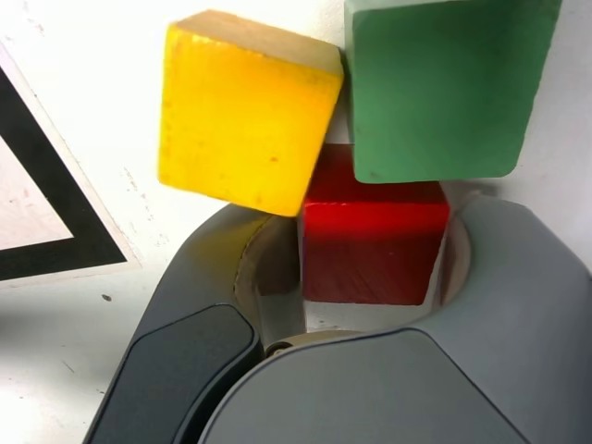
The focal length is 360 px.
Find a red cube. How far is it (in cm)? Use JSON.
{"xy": [371, 236], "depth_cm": 10.1}
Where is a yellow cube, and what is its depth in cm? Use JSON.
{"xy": [252, 92], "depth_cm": 8.3}
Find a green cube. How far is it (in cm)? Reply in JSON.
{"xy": [447, 73], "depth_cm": 7.6}
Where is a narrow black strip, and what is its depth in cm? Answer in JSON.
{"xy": [91, 249], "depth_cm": 16.9}
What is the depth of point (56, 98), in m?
0.128
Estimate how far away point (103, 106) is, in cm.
12.9
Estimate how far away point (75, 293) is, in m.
0.188
